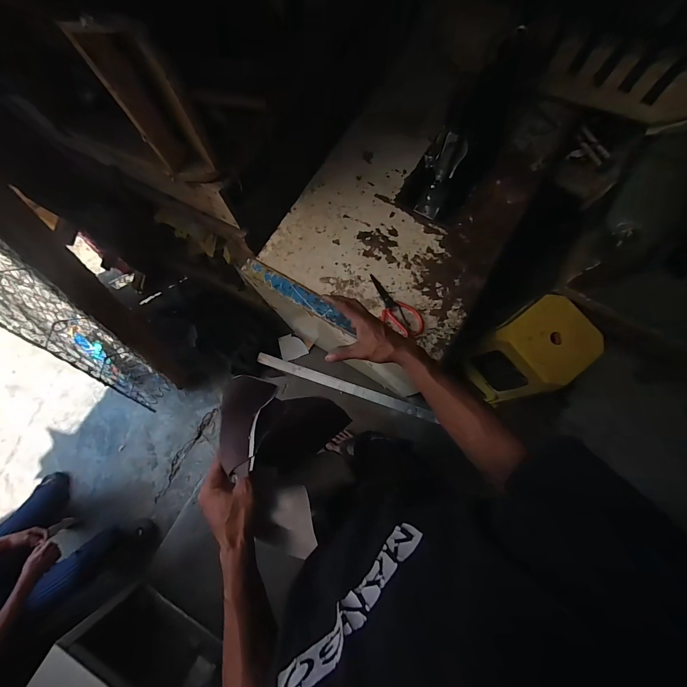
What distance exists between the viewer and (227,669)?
13.70 inches

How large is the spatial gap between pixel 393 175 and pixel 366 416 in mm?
973

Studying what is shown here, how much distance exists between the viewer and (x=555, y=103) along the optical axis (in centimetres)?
81.4

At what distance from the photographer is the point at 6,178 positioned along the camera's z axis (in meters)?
1.105

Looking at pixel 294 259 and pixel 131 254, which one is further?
pixel 131 254

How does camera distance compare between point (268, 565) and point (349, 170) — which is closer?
point (268, 565)

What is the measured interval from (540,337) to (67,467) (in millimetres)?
2201

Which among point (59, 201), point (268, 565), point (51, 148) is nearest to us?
point (268, 565)

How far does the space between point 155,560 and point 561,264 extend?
6.753ft

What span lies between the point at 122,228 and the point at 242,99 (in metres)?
0.971

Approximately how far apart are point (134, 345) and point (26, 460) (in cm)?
72.0

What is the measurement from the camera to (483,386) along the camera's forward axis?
4.266 feet

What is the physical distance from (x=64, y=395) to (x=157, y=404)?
1.574 feet

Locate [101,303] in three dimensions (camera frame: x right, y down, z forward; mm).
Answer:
(-1246, -205, 1580)

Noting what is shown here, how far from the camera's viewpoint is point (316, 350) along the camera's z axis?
146.6cm

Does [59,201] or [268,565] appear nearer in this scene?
[268,565]

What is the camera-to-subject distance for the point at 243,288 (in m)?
1.405

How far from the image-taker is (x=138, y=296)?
1719mm

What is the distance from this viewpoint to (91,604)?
114.5cm

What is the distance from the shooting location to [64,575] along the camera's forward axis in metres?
1.097

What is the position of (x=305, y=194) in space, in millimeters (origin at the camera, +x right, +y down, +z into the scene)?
(-111, -433, 889)

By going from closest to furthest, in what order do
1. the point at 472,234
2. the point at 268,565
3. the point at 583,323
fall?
1. the point at 268,565
2. the point at 472,234
3. the point at 583,323

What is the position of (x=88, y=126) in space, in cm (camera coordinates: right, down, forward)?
(-62.3, -53.0, 74.8)
